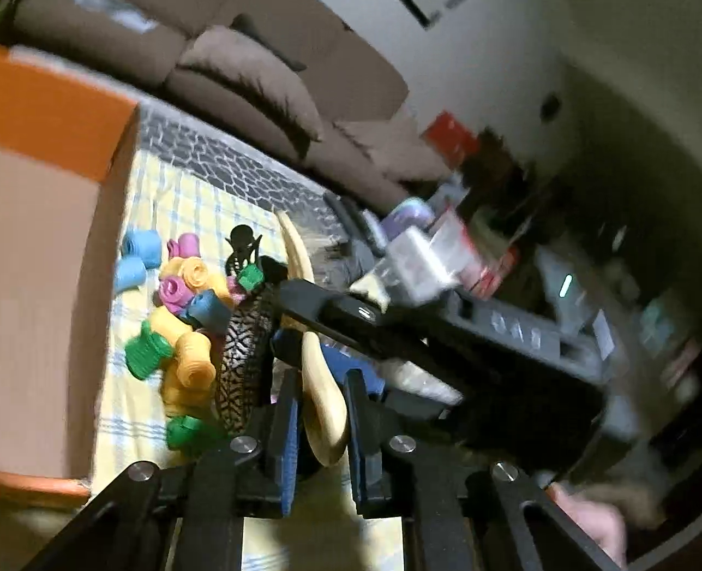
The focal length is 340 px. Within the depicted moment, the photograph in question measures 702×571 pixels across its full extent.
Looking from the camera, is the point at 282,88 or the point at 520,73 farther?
the point at 520,73

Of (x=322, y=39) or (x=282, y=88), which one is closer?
(x=282, y=88)

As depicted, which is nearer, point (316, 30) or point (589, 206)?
point (316, 30)

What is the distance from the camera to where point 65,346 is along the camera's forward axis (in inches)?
5.84

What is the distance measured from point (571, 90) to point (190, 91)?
3.405 m

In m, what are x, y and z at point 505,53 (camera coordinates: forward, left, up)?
(1.917, -1.218, 1.757)

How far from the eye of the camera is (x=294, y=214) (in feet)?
1.764

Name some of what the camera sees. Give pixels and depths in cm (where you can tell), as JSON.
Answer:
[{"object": "yellow checked tablecloth", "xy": [172, 198], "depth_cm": 32.1}, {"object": "cream spiral hairbrush", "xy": [319, 379], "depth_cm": 10.2}, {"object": "patterned black headband", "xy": [243, 362]}]

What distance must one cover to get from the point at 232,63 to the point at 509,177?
2.351 metres

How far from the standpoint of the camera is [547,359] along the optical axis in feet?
0.297

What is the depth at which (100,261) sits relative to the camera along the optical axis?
14.5 centimetres

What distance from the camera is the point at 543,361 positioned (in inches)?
3.56

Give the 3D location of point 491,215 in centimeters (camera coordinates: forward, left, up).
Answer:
(282.0, -128.0, 63.2)

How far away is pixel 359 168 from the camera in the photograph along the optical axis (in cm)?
132.5

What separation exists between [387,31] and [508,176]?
145.8 centimetres

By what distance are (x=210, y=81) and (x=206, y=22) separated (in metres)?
0.594

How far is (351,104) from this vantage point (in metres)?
1.615

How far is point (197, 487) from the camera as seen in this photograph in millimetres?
57
